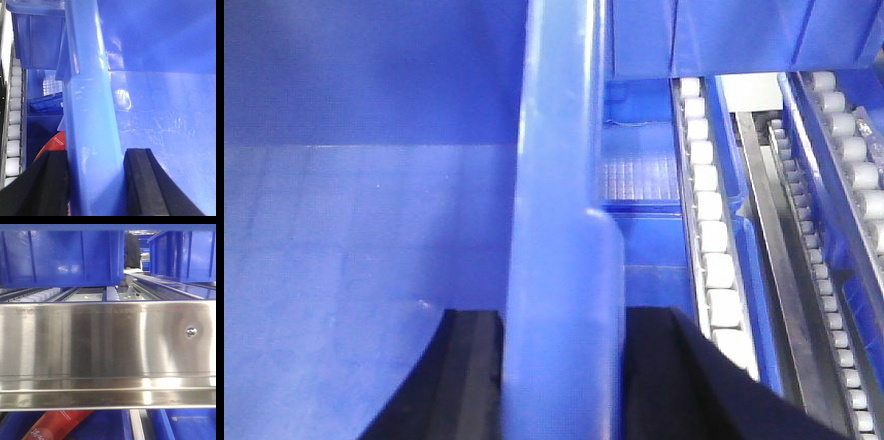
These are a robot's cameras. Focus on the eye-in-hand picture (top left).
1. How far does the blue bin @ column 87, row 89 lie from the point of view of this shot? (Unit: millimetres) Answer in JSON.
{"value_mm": 111}
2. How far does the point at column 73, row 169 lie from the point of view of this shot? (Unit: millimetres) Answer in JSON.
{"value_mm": 95}
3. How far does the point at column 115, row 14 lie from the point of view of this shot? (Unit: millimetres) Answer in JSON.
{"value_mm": 237}
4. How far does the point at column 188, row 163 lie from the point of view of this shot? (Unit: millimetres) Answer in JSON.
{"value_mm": 308}
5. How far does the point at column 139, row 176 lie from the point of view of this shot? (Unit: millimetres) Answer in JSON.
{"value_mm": 86}
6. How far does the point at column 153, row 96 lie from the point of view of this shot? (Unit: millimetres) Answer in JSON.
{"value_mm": 334}
